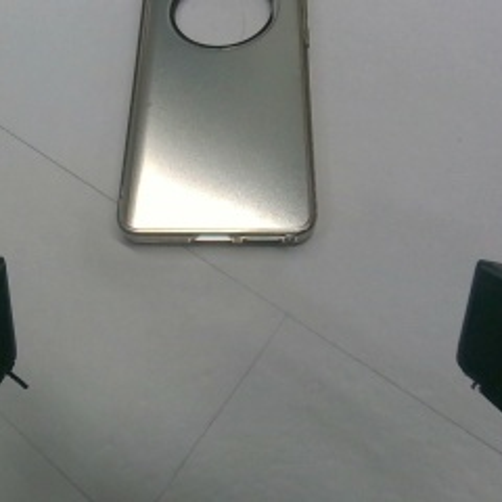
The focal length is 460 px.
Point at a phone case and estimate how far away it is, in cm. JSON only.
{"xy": [220, 120], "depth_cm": 20.8}
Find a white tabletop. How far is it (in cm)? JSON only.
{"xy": [396, 346], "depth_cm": 16.2}
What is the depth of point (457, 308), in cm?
16.5
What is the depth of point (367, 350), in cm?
16.3
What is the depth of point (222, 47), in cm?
22.3
